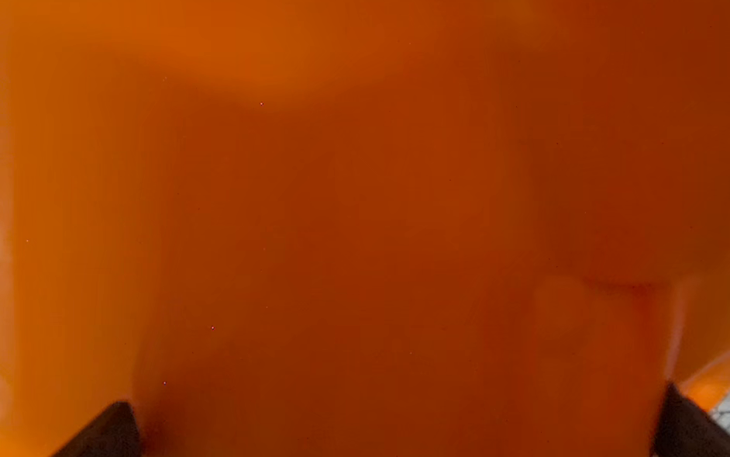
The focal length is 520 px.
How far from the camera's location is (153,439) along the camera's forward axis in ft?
0.350

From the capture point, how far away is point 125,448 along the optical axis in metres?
0.100

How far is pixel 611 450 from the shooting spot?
95mm

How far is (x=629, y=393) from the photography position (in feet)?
0.311
